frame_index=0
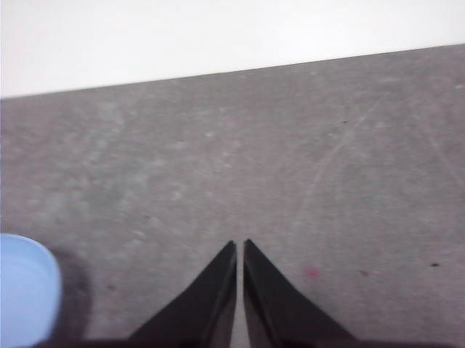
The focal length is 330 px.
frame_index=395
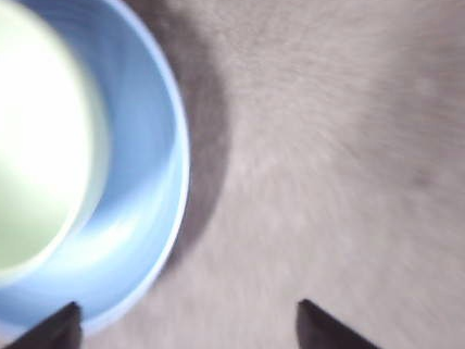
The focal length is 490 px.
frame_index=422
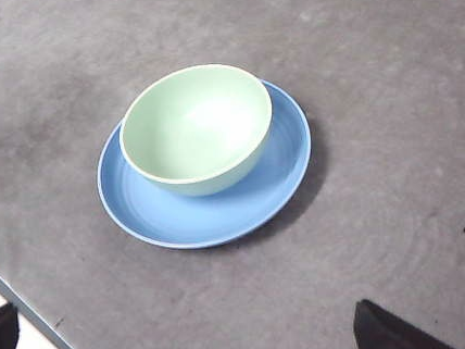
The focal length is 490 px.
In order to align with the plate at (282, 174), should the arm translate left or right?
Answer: right
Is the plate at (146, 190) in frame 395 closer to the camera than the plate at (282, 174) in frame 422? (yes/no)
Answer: Yes.
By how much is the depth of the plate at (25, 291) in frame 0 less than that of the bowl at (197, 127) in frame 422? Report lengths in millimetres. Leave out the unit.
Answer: 211
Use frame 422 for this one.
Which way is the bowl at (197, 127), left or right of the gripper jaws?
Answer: right
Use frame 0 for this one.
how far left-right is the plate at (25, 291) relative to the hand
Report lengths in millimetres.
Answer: 173 left
